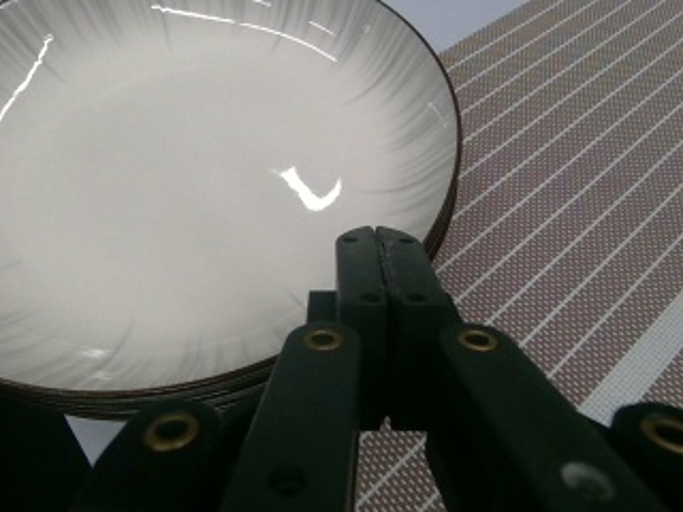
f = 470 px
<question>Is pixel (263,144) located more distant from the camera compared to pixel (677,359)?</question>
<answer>yes</answer>
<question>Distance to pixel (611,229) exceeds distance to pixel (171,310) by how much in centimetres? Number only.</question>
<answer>2.4</answer>
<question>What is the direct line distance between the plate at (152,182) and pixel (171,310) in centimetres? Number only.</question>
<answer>5.6</answer>
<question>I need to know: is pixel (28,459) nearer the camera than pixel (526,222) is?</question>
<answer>yes</answer>
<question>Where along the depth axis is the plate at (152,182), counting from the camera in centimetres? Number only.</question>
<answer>18.1</answer>
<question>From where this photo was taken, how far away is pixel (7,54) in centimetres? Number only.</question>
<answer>18.2</answer>
